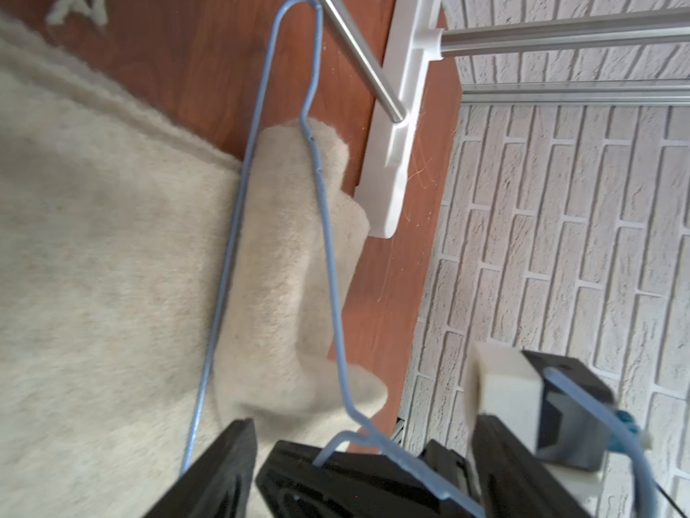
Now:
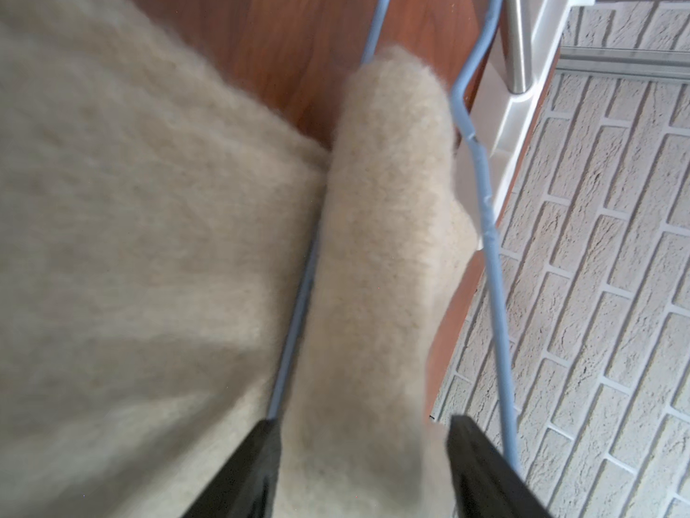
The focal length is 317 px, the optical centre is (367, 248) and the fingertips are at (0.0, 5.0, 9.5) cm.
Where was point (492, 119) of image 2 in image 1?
[384, 142]
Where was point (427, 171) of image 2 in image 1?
[280, 159]
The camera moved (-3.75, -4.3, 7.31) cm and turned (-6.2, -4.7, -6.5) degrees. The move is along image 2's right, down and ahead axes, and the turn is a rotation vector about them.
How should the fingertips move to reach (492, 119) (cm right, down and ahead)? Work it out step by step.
Same point in image 1: (384, 142)
Lens distortion: small
Without the rotation = (384, 142) rotated by (6.2, 4.7, 6.5) degrees = (426, 105)
Parallax in x = 426 − 492 = -66 px
Pixels from centre = 426 − 367 = 59 px
Depth = (focal length × move right − pixels from centre × move ahead) / parallax = (317 × (-3.75) − 59 × 7.31) / (-66) = (-1188.75 − 431.29) / (-66) = -1620.04 / (-66) = 24.5 cm
Right of the camera ≈ 9.7 cm
Down from the camera ≈ -9.3 cm
Offset = (right, down, depth) − fingertips = (9.7, -9.3, 24.5) − (0.0, 5.0, 9.5) = (9.7, -14.3, 15.0) cm
Between the fingers? no
